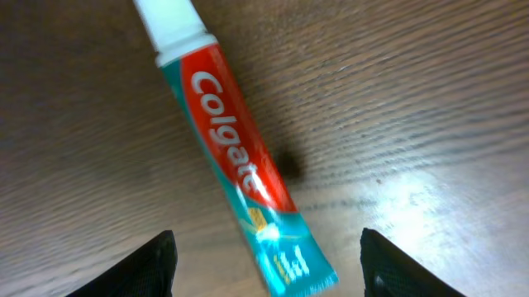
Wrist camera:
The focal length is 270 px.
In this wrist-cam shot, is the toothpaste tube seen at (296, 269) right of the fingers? Yes
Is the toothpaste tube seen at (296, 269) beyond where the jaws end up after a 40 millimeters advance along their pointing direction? No
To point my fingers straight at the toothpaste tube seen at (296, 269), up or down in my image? Down
